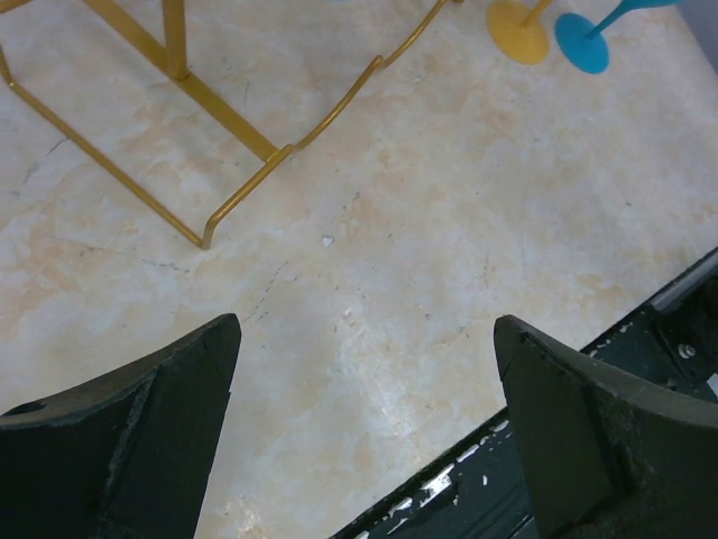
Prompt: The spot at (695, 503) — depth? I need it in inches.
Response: 2.4

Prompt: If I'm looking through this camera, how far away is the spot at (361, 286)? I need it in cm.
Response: 30.4

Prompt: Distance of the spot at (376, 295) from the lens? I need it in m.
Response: 0.306

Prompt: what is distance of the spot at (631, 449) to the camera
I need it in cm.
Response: 7.2

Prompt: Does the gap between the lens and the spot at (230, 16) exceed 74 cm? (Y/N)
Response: N

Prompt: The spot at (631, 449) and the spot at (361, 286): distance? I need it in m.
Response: 0.237

